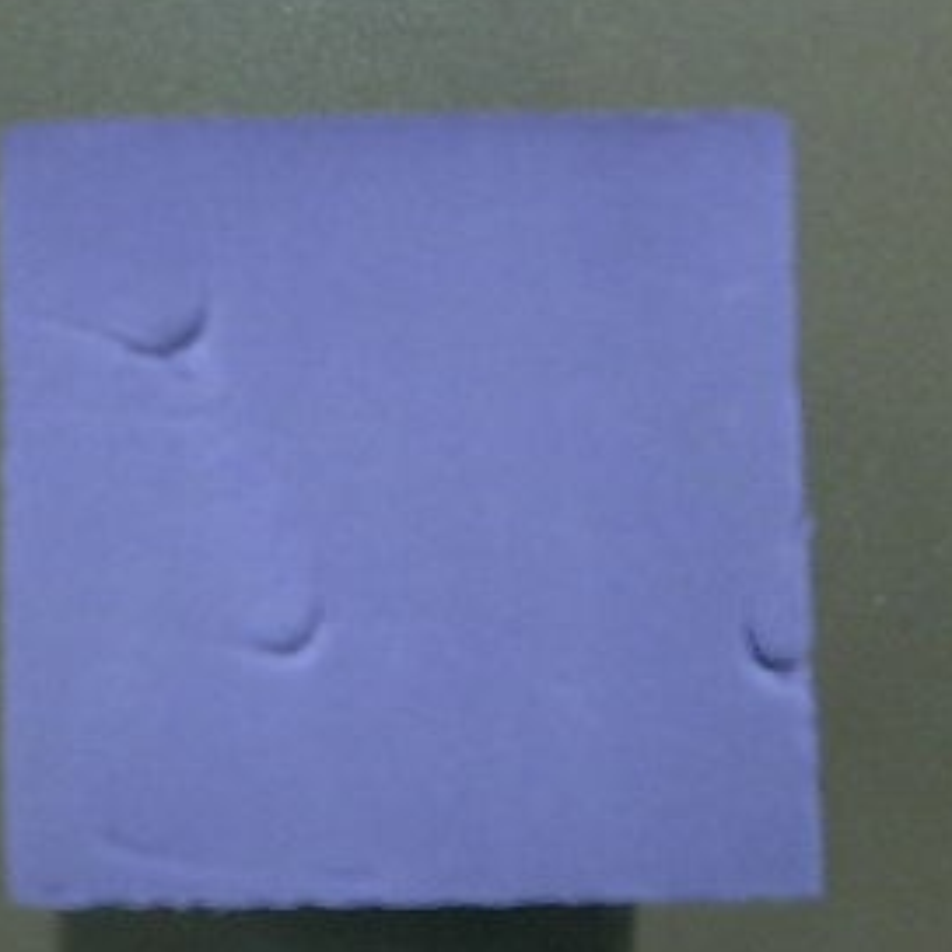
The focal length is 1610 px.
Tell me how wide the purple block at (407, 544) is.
6.0 cm
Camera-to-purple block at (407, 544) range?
12.2 cm
